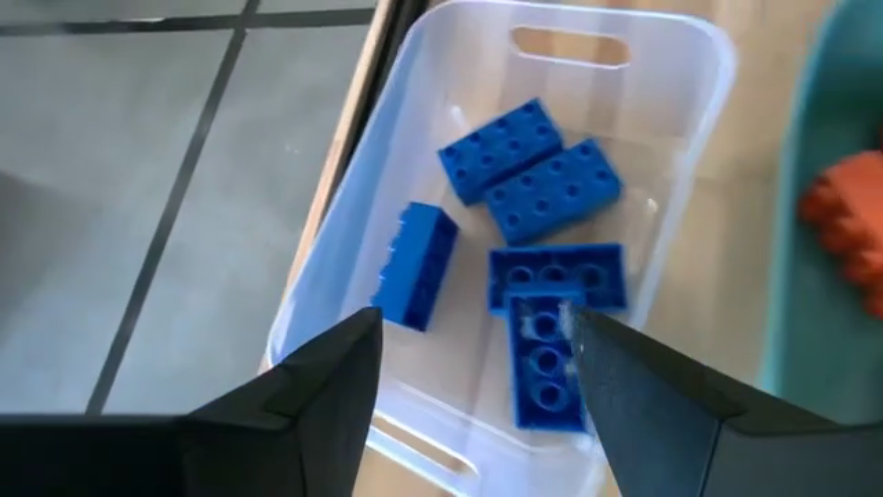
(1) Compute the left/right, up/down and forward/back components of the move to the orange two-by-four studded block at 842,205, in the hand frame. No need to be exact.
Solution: 6 inches to the right, 0 inches up, 3 inches forward
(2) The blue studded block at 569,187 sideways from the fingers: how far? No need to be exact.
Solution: 2 inches to the right
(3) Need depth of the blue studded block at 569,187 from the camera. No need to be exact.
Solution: 9 inches
